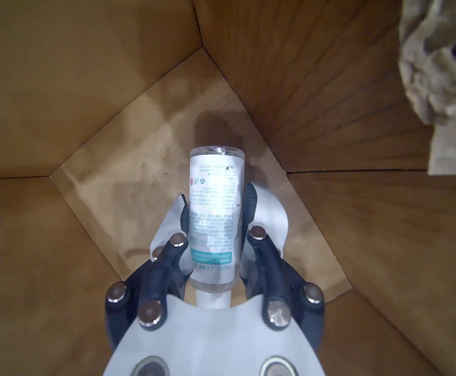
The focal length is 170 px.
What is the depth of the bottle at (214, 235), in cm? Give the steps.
Real size ≈ 9.1 cm
Endpoints: (213, 293), (217, 145)
Size in the image = √((217 − 213)² + (293 − 145)²) = 148 px
Distance = focal length × real size ÷ size in the image = 170 × 9.1 ÷ 148 = 10.5 cm
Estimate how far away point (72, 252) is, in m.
0.155
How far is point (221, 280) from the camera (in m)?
0.107
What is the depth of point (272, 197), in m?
0.102
